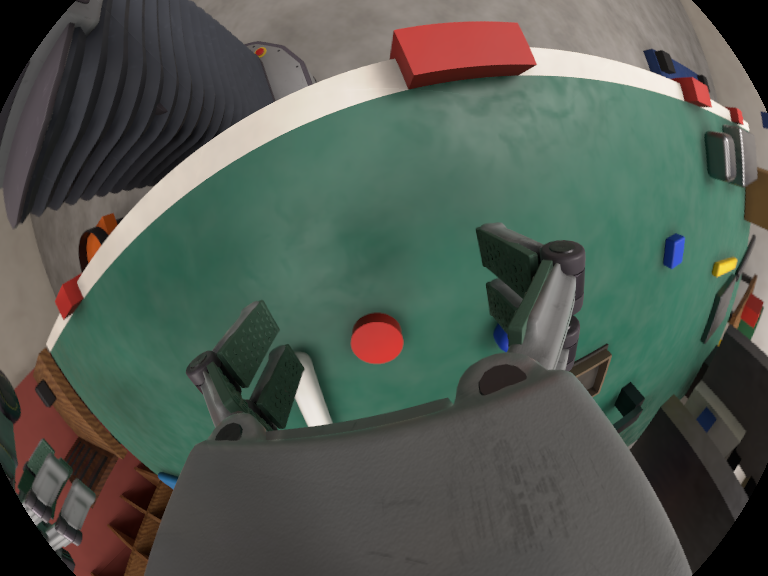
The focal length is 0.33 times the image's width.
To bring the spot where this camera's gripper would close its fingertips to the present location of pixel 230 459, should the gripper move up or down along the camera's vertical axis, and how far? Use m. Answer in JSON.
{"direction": "down", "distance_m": 0.022}

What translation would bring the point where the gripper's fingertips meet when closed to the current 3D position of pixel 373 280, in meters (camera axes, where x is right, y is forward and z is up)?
(-0.006, 0.083, 0.016)

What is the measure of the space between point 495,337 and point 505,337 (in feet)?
0.051

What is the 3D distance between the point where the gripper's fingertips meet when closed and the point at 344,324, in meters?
0.108

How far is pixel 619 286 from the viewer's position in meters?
0.226

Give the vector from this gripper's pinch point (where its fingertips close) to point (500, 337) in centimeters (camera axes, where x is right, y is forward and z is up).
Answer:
(11.0, 8.6, -3.6)

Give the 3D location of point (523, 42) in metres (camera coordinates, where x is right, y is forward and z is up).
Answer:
(0.104, 0.104, 0.182)

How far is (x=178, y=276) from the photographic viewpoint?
20.1 cm

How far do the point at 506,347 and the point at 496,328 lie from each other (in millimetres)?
23

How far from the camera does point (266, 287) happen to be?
0.211m

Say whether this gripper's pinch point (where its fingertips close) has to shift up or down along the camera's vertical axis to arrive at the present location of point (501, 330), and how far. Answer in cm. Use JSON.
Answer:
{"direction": "down", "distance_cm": 2.9}

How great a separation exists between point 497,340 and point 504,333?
1.2 centimetres

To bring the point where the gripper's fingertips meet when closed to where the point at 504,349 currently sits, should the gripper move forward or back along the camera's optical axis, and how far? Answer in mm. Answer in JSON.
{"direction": "forward", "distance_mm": 83}

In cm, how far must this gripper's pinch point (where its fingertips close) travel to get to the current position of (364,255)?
8.3

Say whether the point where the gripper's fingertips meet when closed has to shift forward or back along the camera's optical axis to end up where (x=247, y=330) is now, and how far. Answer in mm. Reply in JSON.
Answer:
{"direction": "back", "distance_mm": 26}

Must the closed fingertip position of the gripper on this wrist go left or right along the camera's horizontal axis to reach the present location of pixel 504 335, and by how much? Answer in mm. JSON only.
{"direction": "right", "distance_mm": 112}

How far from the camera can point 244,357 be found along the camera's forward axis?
0.096 m

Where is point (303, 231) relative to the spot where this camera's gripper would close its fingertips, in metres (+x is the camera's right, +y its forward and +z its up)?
(-0.062, 0.063, 0.055)

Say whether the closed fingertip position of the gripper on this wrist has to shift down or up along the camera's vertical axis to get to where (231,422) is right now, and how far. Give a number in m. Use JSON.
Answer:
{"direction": "down", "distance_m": 0.021}

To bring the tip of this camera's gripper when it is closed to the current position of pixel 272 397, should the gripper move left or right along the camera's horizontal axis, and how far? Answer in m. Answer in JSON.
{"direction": "left", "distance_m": 0.049}
